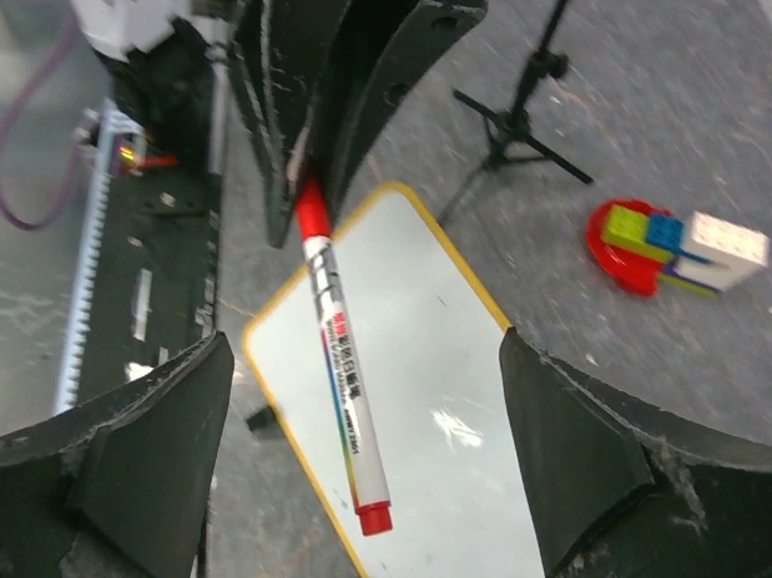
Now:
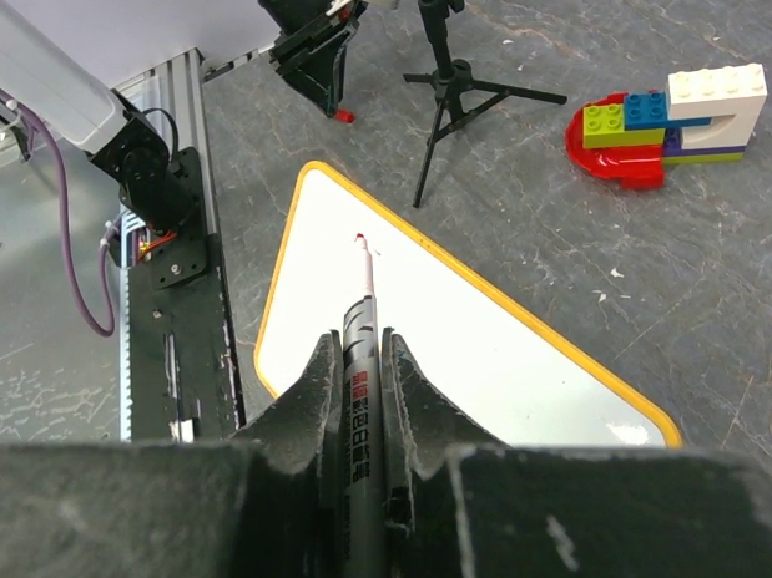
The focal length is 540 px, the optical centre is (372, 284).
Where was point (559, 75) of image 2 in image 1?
[592, 156]
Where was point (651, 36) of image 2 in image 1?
[674, 154]
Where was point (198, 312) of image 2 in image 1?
[183, 254]
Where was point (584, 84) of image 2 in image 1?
[609, 173]
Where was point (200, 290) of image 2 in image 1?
[188, 231]
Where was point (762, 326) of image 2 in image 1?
hidden
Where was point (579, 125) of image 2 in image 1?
[604, 218]
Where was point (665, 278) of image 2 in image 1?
[627, 377]
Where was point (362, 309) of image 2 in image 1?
moved
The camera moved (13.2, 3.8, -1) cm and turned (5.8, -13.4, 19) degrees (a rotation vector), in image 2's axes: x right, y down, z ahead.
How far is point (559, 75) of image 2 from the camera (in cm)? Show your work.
In image 1: (592, 156)
Lens distortion: small
With the camera's turn undone = (592, 156) rotated by (-5.8, 13.4, -19) degrees = (693, 108)
Shift in x = 693 - 559 = 134 px
Pixels from centre = 693 - 372 = 321 px
Depth = (focal length · move right - pixels from centre · move ahead) / shift = (540 · 13.2 - 321 · (-1)) / 134 = (7128 - (-321)) / 134 = 7449 / 134 = 55.6 cm
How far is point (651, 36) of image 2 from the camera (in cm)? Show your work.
In image 1: (674, 154)
Lens distortion: small
With the camera's turn undone = (674, 154) rotated by (-5.8, 13.4, -19) degrees = (790, 68)
Shift in x = 790 - 651 = 139 px
Pixels from centre = 790 - 372 = 418 px
Depth = (focal length · move right - pixels from centre · move ahead) / shift = (540 · 13.2 - 418 · (-1)) / 139 = (7128 - (-418)) / 139 = 7546 / 139 = 54.3 cm
